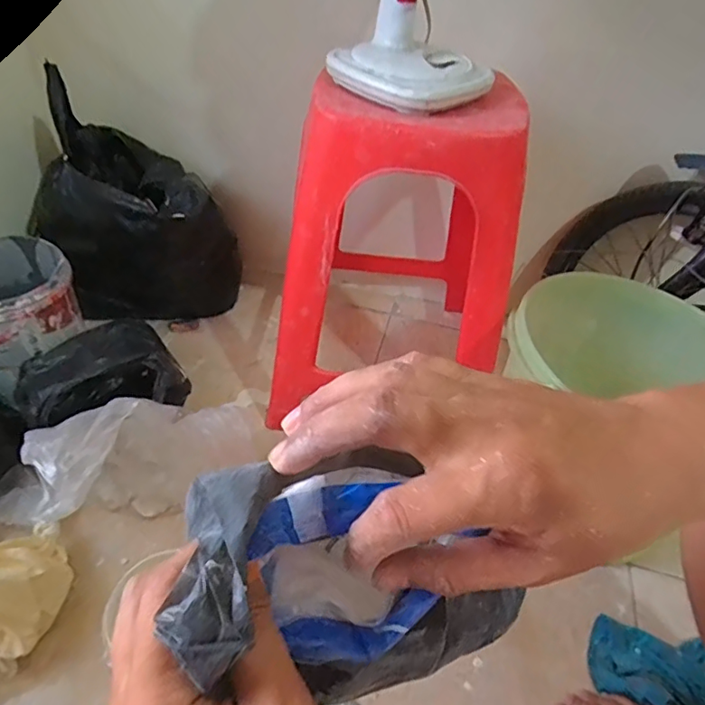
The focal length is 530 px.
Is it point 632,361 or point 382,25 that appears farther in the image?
point 632,361

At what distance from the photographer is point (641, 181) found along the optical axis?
33.19 inches

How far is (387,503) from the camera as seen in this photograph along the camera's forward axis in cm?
19.2

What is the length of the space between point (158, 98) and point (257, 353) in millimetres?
498

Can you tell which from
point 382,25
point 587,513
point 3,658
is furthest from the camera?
point 382,25

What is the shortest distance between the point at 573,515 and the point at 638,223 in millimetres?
748

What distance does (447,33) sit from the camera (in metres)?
0.961

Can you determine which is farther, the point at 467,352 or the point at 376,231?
the point at 376,231

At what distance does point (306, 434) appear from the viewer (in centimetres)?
20.7

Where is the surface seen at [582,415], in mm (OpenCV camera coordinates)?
(97, 26, 222)

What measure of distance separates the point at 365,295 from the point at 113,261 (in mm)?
467

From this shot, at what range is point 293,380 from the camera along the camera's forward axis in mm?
744

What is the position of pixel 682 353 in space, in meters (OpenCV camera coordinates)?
(0.446, 0.002, 0.714)

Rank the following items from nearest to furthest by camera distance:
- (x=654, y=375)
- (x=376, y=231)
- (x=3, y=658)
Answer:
(x=3, y=658), (x=654, y=375), (x=376, y=231)

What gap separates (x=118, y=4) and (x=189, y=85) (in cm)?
15.2

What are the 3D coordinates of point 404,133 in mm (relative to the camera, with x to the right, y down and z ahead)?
(52, -220, 531)

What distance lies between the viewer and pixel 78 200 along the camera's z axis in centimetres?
76.6

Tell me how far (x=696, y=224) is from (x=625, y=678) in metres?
0.571

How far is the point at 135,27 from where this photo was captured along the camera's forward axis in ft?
2.920

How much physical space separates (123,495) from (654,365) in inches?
29.63

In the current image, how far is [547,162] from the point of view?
1.106 metres

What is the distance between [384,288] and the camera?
3.559 feet

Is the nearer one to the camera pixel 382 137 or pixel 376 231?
pixel 382 137
